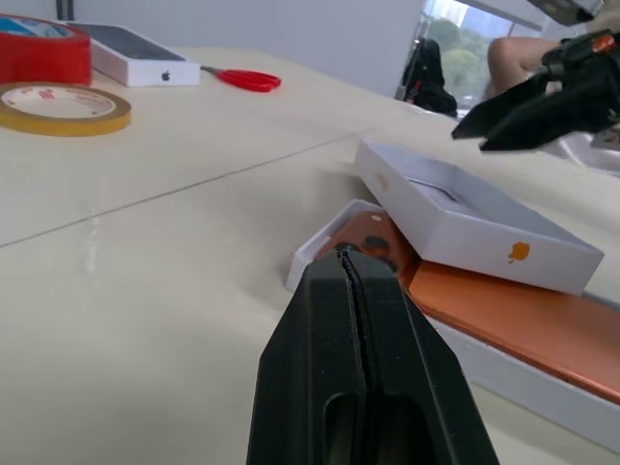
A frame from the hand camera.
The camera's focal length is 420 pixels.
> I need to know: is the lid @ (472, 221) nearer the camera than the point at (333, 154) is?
Yes.
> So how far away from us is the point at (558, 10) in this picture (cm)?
25.5 cm.
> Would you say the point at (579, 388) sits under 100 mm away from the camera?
No.
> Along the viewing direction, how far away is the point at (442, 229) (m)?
0.199 m.
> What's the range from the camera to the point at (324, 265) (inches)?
3.2 in.
